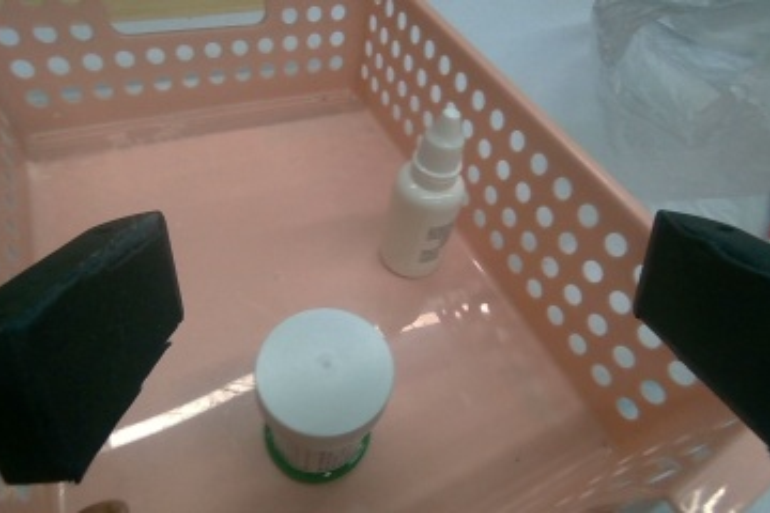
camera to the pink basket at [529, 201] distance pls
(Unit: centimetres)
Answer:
19.9cm
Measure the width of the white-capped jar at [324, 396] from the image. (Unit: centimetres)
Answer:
3.8cm
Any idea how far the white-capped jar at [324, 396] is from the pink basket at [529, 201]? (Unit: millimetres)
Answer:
122mm
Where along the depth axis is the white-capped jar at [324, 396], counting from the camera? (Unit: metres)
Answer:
0.130m
